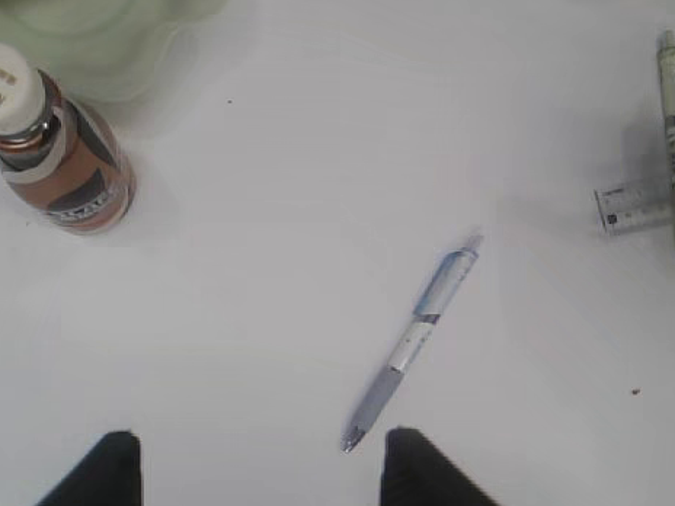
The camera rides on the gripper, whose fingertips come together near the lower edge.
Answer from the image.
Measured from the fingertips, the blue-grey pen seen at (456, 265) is thirteen inches away.
